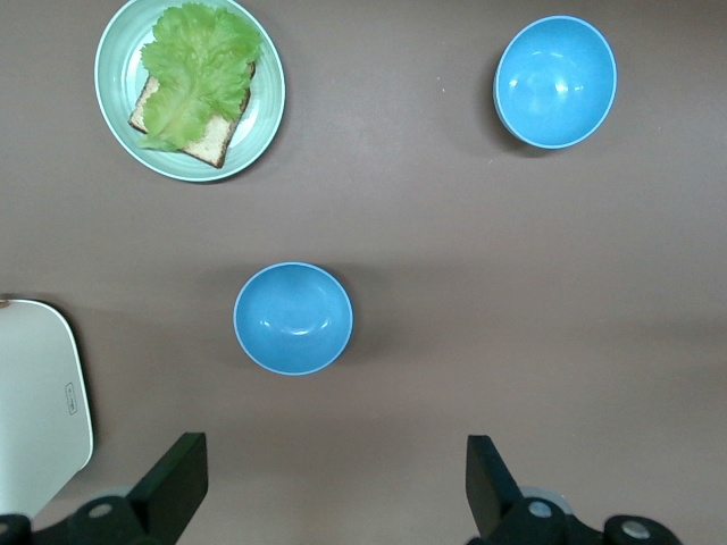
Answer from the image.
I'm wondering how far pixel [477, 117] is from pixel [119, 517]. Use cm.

52.1

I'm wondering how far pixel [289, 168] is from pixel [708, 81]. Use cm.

51.6

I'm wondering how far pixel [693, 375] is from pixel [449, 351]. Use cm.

35.2

